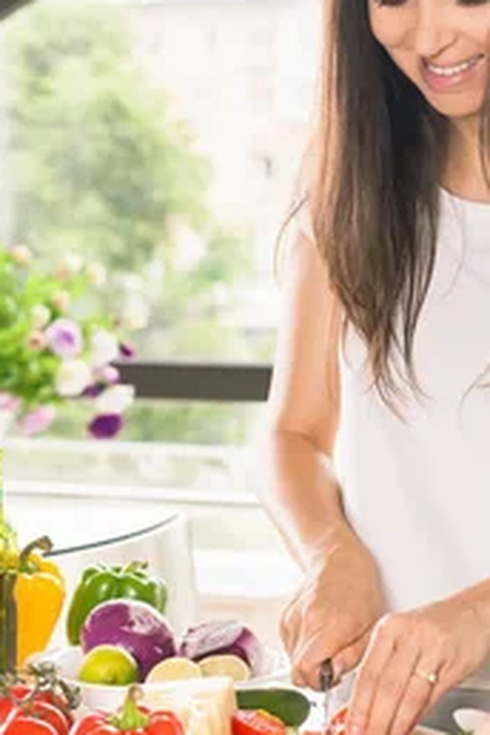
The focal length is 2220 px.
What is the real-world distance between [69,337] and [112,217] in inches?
150

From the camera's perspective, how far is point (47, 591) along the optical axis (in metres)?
2.29

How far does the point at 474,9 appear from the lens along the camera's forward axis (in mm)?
2091

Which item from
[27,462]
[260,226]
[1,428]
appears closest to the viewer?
[1,428]

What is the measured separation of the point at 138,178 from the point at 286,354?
5305mm

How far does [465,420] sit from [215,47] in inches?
160

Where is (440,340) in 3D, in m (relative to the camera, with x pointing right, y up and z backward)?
(0.20, 0.03, -2.26)

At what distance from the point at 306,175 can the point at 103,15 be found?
5.47m

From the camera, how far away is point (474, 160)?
2.30 meters

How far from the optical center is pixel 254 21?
20.0ft

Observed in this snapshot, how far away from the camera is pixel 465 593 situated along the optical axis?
201cm

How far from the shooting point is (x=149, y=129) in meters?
7.82

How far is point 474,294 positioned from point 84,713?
61cm

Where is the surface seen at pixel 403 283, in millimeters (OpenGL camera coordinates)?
(163, 87, -2283)

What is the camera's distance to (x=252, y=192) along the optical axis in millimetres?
6523

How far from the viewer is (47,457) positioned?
17.5ft

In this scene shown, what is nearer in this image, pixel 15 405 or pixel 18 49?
pixel 15 405

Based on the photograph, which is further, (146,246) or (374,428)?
(146,246)

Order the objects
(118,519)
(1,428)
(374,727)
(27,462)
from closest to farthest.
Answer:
(374,727) → (118,519) → (1,428) → (27,462)

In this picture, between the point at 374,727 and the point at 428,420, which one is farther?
the point at 428,420

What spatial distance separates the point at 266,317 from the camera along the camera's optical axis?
6480 mm

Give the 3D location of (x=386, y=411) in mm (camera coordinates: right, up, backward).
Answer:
(145, -45, -2281)

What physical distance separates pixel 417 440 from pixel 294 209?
0.34 meters
